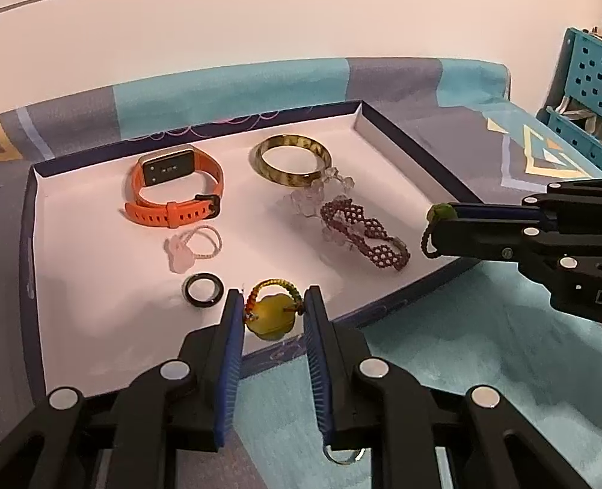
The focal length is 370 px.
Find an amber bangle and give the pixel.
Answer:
[293, 159]

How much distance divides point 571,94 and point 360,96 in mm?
672

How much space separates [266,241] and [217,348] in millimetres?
149

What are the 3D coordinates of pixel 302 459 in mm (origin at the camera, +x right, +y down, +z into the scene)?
(3, 102, 153)

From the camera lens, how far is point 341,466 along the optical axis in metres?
0.15

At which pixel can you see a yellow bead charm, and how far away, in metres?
[270,321], 0.122 metres

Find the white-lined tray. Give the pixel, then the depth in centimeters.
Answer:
(76,299), 18.5 centimeters

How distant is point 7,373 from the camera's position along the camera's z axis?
145mm

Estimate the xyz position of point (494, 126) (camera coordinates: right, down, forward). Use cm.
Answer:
(25.6, -14.6, 41.8)

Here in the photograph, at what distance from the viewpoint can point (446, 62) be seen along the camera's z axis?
46.2 cm

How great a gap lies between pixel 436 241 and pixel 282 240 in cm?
10.6

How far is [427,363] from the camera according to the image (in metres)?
0.20

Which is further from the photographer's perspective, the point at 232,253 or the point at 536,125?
the point at 536,125

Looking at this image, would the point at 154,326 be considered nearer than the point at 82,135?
Yes

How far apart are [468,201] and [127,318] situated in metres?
0.25

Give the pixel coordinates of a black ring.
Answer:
(201, 288)

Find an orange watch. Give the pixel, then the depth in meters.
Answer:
[175, 184], 0.261 meters

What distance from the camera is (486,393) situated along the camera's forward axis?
2.86 inches

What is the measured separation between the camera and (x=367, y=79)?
1.329 feet

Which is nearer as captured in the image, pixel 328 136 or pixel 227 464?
pixel 227 464

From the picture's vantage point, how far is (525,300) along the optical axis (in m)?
0.23

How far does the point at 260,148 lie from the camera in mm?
289
